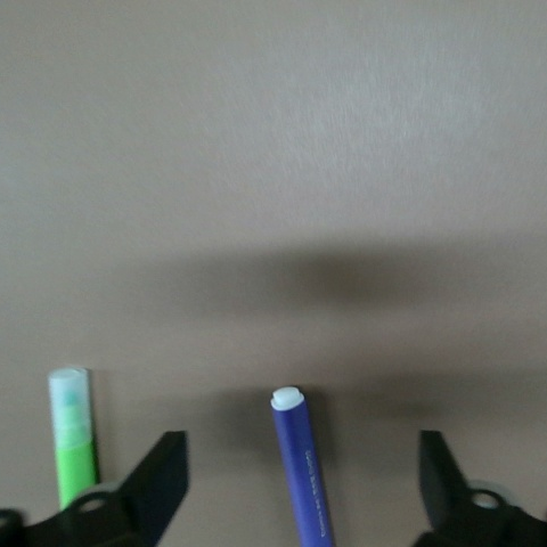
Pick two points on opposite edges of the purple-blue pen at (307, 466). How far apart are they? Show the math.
True size ≈ 1.6 cm
Endpoints: (285, 472), (320, 464)
Apparent size = √((320 − 285)² + (472 − 464)²) = 36 px
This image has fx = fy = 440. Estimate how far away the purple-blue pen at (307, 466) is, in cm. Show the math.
Distance from the camera = focal length × true size / apparent size = 440 × 1.6 / 36 = 19.6 cm
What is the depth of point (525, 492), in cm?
20.4
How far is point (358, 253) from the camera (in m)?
0.19
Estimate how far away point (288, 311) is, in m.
0.20
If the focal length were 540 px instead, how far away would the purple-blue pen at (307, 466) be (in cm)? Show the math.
Distance from the camera = focal length × true size / apparent size = 540 × 1.6 / 36 = 24.0 cm
